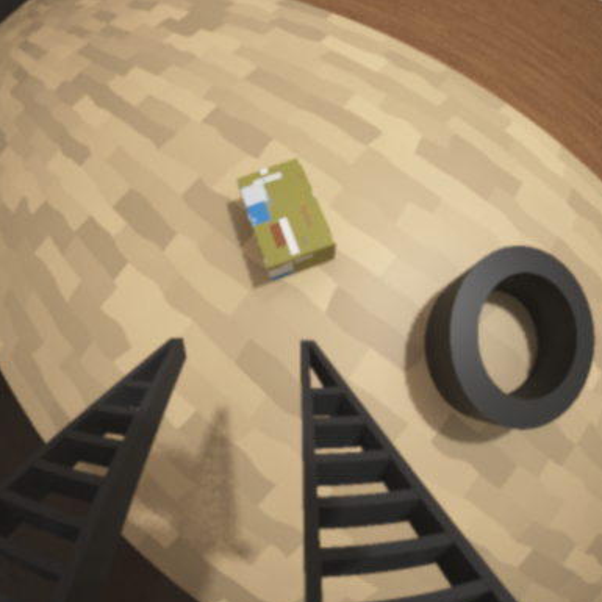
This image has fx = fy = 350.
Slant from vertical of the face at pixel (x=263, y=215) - 90 degrees
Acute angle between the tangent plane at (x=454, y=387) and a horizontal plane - 89 degrees
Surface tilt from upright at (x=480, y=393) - 90 degrees
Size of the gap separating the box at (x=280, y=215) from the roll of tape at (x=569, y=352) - 0.08 m
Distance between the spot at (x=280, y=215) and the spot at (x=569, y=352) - 0.21 m
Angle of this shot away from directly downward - 12 degrees
